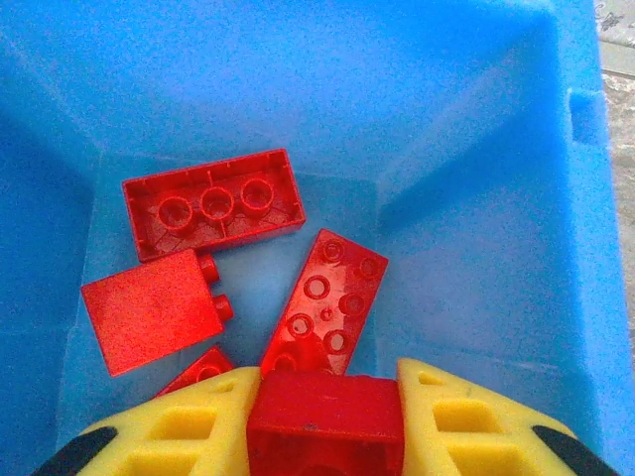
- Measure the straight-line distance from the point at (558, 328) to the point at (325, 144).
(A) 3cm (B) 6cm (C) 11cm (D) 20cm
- C
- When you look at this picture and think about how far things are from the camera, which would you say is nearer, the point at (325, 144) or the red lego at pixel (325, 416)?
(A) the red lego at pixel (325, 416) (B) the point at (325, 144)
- A
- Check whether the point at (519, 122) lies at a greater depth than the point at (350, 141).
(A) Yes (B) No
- B
